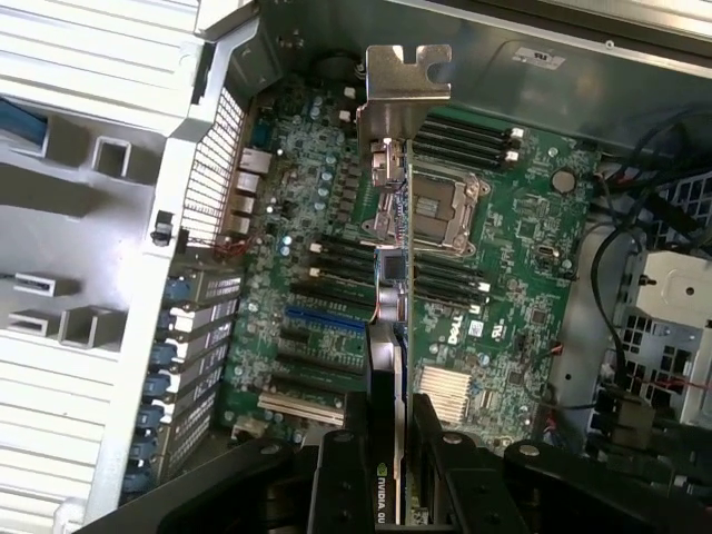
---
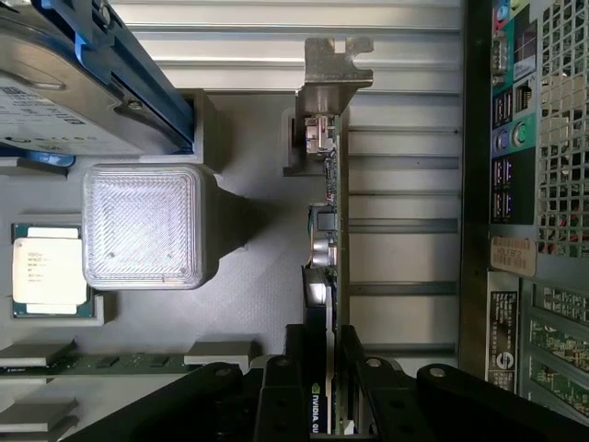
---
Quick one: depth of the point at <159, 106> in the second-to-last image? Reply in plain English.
The camera is 401 mm from the point at <159, 106> in the second-to-last image.
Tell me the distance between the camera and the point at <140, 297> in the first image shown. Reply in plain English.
240 mm, roughly.
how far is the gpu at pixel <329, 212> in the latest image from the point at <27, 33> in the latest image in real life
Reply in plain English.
It comes to 115 mm.
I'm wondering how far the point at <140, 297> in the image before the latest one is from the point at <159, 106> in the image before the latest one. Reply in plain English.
241 mm
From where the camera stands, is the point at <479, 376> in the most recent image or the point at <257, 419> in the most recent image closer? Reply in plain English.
the point at <257, 419> in the most recent image
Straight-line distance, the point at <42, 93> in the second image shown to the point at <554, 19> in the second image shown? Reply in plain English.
roughly 204 mm
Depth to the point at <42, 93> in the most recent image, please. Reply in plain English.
Its depth is about 115 mm.
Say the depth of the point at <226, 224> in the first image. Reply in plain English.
It's about 361 mm away.
